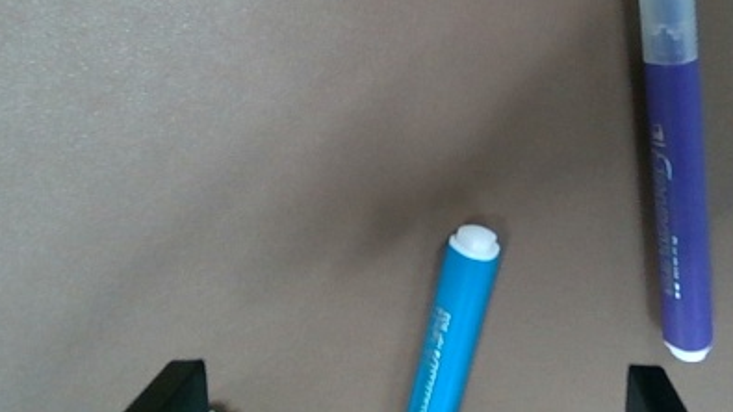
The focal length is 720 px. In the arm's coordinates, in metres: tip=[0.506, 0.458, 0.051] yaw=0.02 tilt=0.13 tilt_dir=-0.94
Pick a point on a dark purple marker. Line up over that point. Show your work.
Dark purple marker: pixel (674, 164)
Where the gripper would land: (420, 271)
Gap right in the picture ≈ 0.075 m
Gap up in the picture ≈ 0.036 m
Picture right, in the arm's axes = (cos(yaw), sin(yaw)) = (cos(0.02), sin(0.02)) = (1.000, 0.020)
Picture up, in the arm's axes = (-sin(yaw), cos(yaw)) = (-0.020, 1.000)
Move = gap right * picture right + gap up * picture up = 0.075 * (1.000, 0.020) + 0.036 * (-0.020, 1.000) = (0.074, 0.037) m
Target = tip + move = (0.506, 0.458) + (0.074, 0.037) = (0.580, 0.495) m
Length of the move = sqrt(0.074^2 + 0.037^2) = 0.083 m
Lined up before moving (within 0.02 m)? 0.083 >= 0.02, so no
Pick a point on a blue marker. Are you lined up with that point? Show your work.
Blue marker: pixel (440, 396)
Where the gripper would land: (420, 271)
Gap right in the picture ≈ 0.005 m
Gap up in the picture ≈ -0.038 m
Picture right, in the arm's axes = (cos(yaw), sin(yaw)) = (cos(0.02), sin(0.02)) = (1.000, 0.020)
Picture up, in the arm's axes = (-sin(yaw), cos(yaw)) = (-0.020, 1.000)
Move = gap right * picture right + gap up * picture up = 0.005 * (1.000, 0.020) + (-0.038) * (-0.020, 1.000) = (0.006, -0.038) m
Target = tip + move = (0.506, 0.458) + (0.006, -0.038) = (0.512, 0.420) m
Length of the move = sqrt(0.006^2 + (-0.038)^2) = 0.038 m
Lined up (within 0.02 m)? 0.038 >= 0.02, so no
